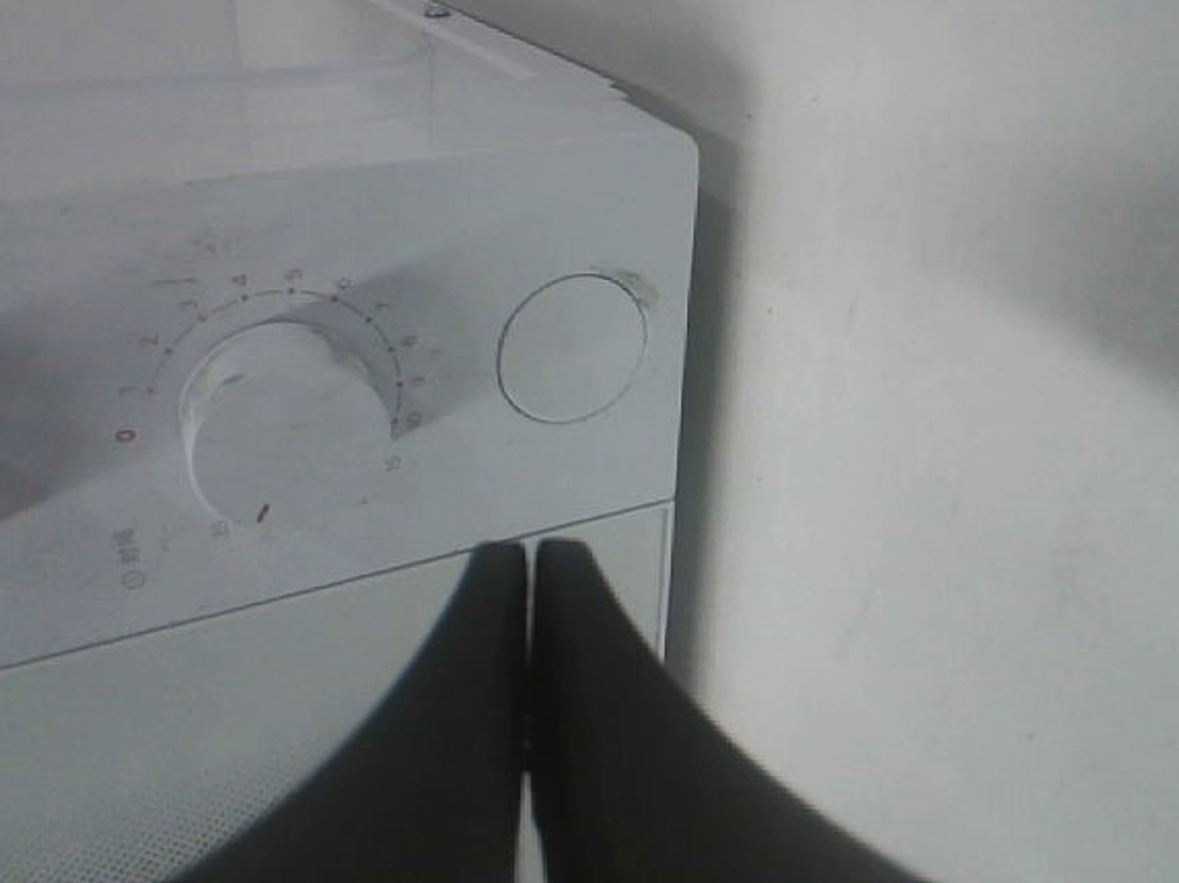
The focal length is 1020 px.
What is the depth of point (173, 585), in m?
0.211
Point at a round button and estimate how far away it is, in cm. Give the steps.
Location: (570, 346)
Edge pixels: (523, 412), (621, 287)
Apparent size = √((621 − 523)² + (412 − 287)²) = 159 px
Real size ≈ 3.5 cm
Depth = focal length × real size / apparent size = 1020 × 3.5 / 159 = 22.5 cm
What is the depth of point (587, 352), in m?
0.226
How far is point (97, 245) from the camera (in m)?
0.179
